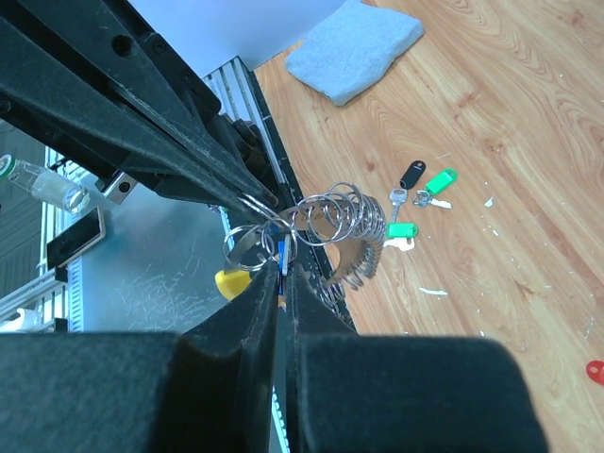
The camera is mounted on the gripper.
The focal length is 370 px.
Input: Estimate how far from the lens the spot at column 37, row 335 is.
Output: 34 millimeters
Input: Depth-wise, the spot at column 97, row 377 or the spot at column 389, row 54: which comes first?
Output: the spot at column 97, row 377
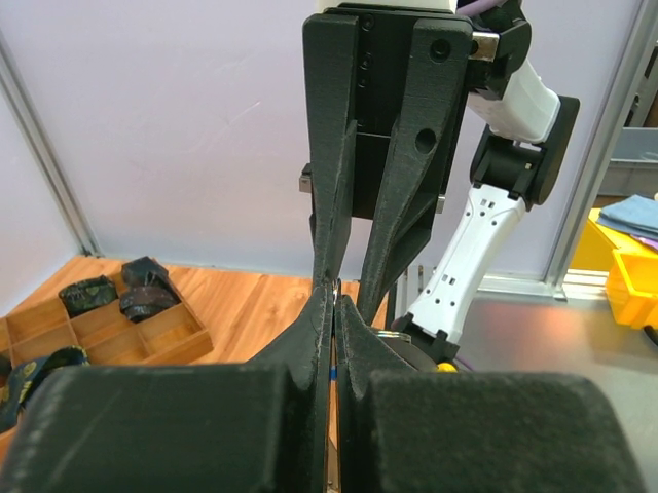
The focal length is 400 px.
Input: Estimate how far from the lens the spot at column 89, row 123 is.
Output: 767 millimeters
Input: Depth-wise, the spot at column 517, row 263 or the spot at column 584, row 335: which comes first?
Output: the spot at column 584, row 335
